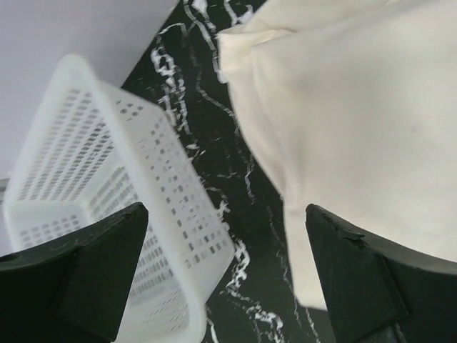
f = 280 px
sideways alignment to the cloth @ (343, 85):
right 0.08 meters
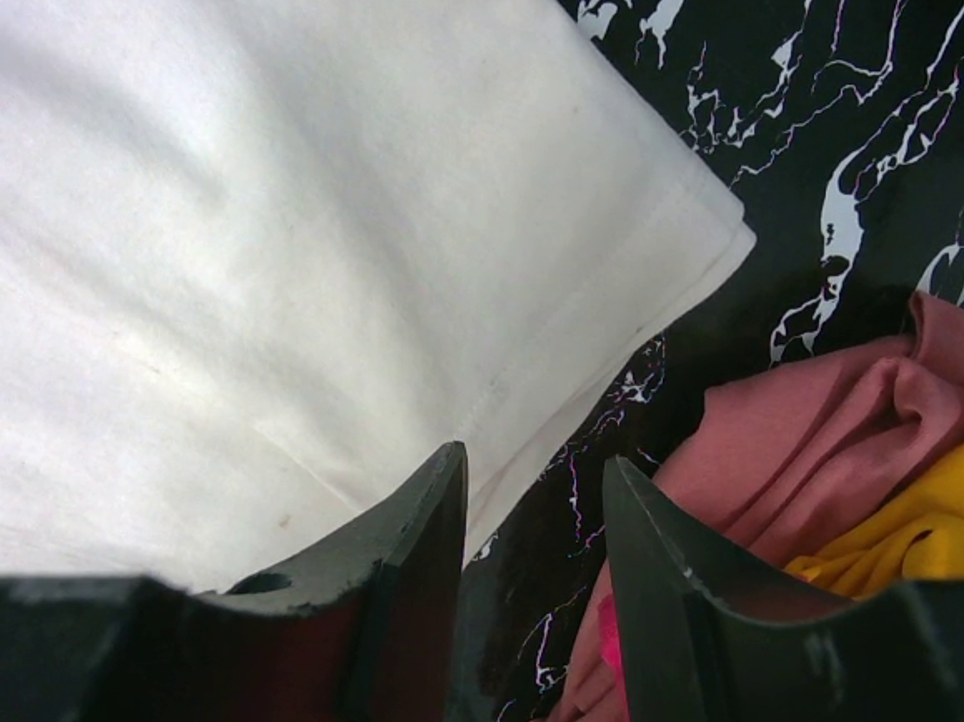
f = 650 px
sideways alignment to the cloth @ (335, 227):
left 0.05 meters
